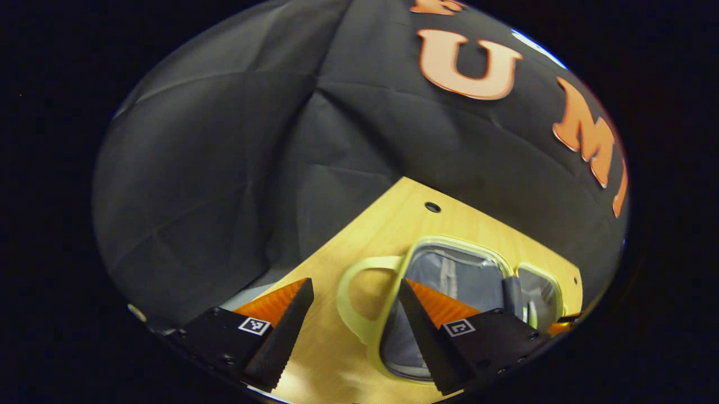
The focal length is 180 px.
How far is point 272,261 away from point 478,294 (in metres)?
0.93

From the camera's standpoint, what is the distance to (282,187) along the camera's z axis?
2.265 ft

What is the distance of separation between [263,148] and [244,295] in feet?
2.85

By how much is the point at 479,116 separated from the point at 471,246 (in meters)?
0.44

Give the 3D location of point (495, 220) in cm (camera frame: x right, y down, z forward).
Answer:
(53.6, 6.4, 55.9)

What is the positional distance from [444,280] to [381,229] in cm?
19.7

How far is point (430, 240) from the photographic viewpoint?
12.90 inches

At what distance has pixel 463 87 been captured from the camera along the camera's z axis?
1.170 feet

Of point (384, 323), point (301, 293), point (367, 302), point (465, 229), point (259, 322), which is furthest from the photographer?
point (465, 229)

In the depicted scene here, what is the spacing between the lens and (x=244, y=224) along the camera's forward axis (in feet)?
1.98

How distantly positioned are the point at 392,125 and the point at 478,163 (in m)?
0.33

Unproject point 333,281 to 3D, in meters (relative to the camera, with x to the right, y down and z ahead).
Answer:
(-0.042, 0.141, 0.267)

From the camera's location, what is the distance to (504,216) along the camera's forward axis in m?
0.53

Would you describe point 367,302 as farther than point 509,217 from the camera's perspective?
No

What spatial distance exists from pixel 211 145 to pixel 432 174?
75.1 cm

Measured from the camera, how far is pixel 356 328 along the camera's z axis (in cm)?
18.5

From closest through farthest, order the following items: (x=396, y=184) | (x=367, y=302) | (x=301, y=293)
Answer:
(x=301, y=293), (x=367, y=302), (x=396, y=184)

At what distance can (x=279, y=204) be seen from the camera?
2.388ft

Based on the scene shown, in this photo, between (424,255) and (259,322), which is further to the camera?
(424,255)

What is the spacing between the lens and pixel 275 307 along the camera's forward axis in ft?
0.28

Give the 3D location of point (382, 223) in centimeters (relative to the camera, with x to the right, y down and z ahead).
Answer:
(5.8, 4.9, 43.4)

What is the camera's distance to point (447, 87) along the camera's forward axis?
0.39 m
